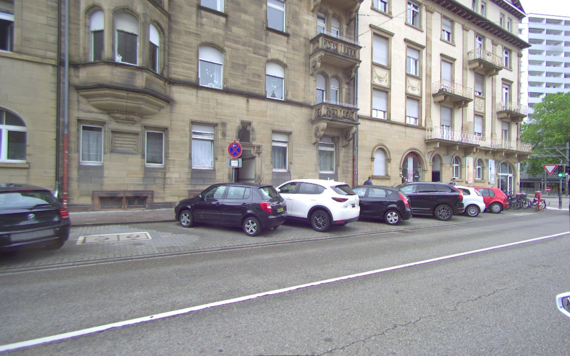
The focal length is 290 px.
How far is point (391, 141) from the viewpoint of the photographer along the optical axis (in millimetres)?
20575

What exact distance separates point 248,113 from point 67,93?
7374mm

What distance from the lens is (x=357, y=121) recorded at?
679 inches

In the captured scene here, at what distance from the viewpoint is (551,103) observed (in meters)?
64.2

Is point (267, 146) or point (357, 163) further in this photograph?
point (357, 163)

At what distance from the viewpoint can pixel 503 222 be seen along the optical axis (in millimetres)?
12364

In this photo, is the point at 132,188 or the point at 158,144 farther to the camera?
the point at 158,144

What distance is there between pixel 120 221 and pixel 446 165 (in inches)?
930

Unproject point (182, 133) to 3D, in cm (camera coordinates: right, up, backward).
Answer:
(-476, 203, -1322)

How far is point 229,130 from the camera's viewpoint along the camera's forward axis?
1434 cm

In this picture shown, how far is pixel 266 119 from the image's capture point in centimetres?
1543

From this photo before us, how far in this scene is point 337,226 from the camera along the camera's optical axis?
10.4 m

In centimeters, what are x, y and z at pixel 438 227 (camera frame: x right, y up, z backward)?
(568, -168, -1093)

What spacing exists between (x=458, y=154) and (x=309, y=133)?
1555 cm

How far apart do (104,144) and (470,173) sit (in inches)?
1080

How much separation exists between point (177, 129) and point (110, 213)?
4.45 metres

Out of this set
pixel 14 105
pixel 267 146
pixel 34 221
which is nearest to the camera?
pixel 34 221

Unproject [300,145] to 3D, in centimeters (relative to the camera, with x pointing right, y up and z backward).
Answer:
(74, 187, -1650)

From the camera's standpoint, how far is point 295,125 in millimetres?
16338

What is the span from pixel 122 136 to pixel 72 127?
5.46 feet

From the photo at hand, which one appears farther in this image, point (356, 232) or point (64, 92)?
point (64, 92)

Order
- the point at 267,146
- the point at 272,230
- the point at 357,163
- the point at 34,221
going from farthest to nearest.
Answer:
the point at 357,163, the point at 267,146, the point at 272,230, the point at 34,221

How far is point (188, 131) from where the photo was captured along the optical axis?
13.4 meters
